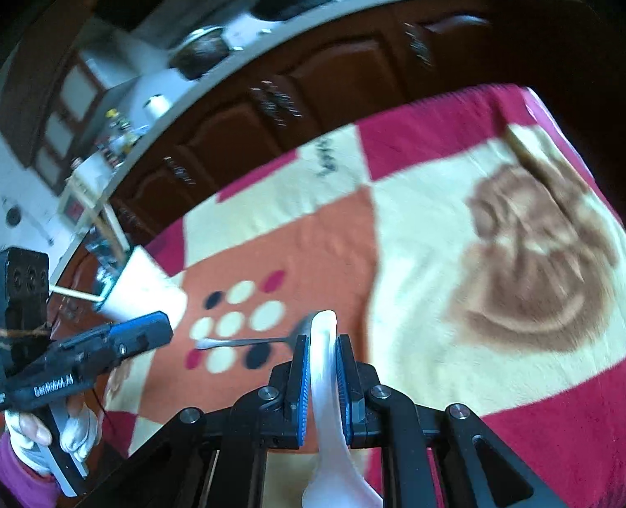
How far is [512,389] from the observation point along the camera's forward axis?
3.84 inches

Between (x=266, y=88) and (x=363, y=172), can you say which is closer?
(x=363, y=172)

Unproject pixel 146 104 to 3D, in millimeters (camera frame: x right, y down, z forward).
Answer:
(-658, -616, 723)

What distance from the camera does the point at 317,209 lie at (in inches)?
12.19

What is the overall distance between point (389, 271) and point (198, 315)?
251mm

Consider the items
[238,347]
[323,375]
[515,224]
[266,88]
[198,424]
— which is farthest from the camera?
[266,88]

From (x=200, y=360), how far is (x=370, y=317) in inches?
7.85

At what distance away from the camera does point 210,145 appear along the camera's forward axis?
72.4 cm

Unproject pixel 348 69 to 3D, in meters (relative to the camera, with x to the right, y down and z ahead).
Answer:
(0.089, -0.490, 0.538)

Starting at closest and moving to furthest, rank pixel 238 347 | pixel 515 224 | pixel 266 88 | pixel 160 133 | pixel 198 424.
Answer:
1. pixel 198 424
2. pixel 515 224
3. pixel 238 347
4. pixel 266 88
5. pixel 160 133

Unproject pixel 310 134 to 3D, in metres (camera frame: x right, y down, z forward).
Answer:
(-0.009, -0.354, 0.694)

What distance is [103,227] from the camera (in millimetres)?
278

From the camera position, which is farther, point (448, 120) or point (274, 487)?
point (448, 120)

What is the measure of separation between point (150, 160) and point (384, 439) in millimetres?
1004

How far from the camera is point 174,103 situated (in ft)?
1.93

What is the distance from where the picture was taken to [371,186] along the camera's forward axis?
0.28 meters

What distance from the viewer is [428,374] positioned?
0.13m

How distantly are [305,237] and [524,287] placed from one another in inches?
8.88

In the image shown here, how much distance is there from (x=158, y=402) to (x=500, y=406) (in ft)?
1.17

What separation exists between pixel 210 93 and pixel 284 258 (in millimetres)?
622

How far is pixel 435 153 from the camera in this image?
251 mm

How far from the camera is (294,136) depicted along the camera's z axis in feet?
2.30

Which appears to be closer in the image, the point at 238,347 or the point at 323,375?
the point at 323,375
